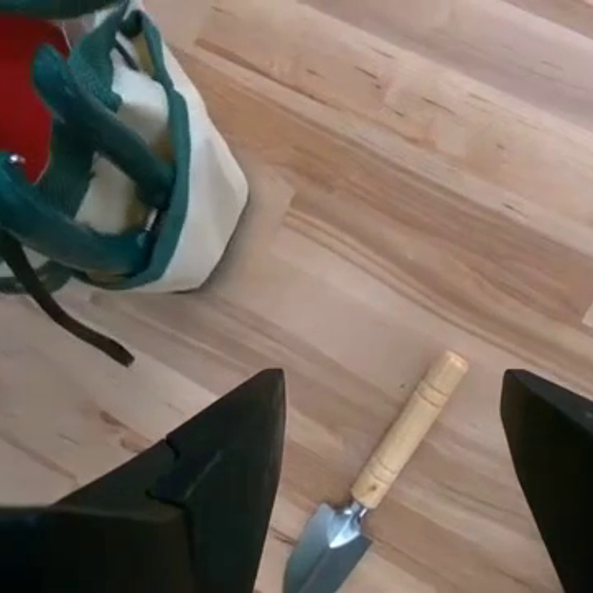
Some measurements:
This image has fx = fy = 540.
**If this image were projected onto a see-through screen, is the wooden tool handle on the left or right for viewers on the projector's side?**
right

**Cutting the print down the middle and keeping only the left piece, would you still have most of the wooden tool handle?**
no

